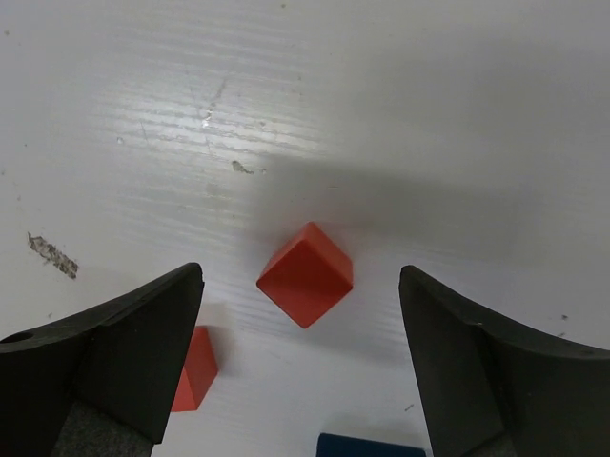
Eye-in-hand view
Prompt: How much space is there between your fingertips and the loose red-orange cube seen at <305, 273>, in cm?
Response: 0.4 centimetres

